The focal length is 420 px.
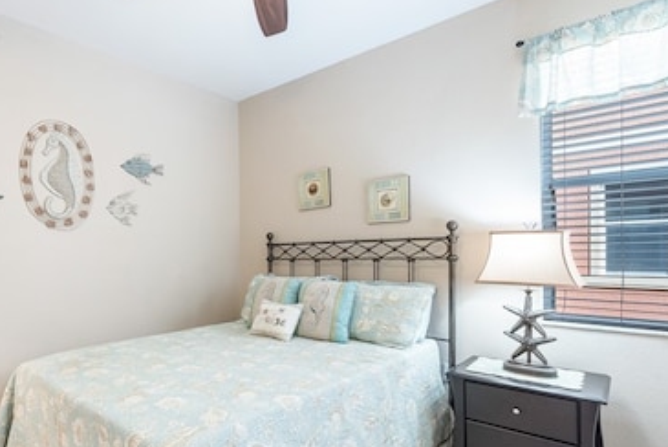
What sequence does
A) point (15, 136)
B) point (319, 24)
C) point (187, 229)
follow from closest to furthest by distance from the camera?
point (15, 136) → point (319, 24) → point (187, 229)

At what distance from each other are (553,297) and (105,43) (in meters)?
3.18

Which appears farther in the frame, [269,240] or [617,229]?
[269,240]

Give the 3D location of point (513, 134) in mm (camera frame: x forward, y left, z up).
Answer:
(2742, -947, 482)

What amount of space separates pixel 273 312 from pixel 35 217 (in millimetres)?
1618

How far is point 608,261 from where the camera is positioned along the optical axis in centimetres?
254

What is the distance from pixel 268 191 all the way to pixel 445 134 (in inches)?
59.6

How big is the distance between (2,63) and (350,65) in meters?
2.33

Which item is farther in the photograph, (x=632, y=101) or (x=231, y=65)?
(x=231, y=65)

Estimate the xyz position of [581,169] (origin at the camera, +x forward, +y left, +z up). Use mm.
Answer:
(2617, -1230, 261)

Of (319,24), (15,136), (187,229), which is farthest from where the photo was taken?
(187,229)

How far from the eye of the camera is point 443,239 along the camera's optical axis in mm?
2864

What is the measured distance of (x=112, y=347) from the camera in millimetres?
2098

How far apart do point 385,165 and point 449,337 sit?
122 centimetres

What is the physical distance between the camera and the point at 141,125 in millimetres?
3016

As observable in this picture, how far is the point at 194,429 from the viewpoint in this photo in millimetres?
1205

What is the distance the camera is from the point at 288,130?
362 centimetres

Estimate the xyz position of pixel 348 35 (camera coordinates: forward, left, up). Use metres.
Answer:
(3.02, -0.04, 1.23)

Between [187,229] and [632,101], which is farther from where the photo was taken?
[187,229]

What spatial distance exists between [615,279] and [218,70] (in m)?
2.85

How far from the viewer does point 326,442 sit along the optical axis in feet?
5.36

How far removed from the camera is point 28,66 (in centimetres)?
233

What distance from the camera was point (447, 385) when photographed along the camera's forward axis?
2.66 meters
